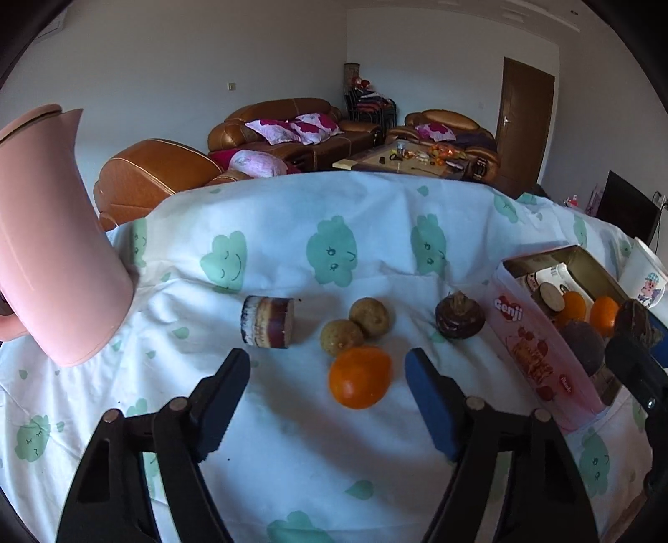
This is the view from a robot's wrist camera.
Not the pixel distance, the real one: how far is the point at (400, 378) from the point at (320, 267)?
[a] 8 cm
[b] 12 cm
[c] 5 cm
=> [b]
Does the camera see the point at (320, 267) at a greater distance than the point at (455, 91)?
[a] No
[b] Yes
=> [a]
What's the 3D distance the point at (161, 199) to the point at (455, 91)?
[a] 274 cm
[b] 422 cm
=> [b]
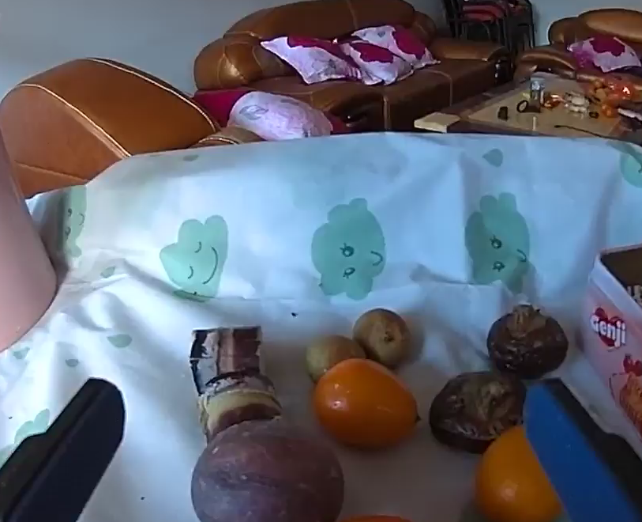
Not the pixel distance, the real one: how far is the point at (616, 39) from the point at (415, 193)?
[a] 1276 cm
[b] 368 cm
[c] 2376 cm
[d] 686 cm
=> [b]
Does the camera see the point at (616, 39) at a greater distance than the point at (355, 81)?
[a] No
[b] Yes
=> [b]
What's the 3D distance the point at (347, 77) to the point at (628, 2)?
[a] 286 cm
[b] 190 cm
=> [a]
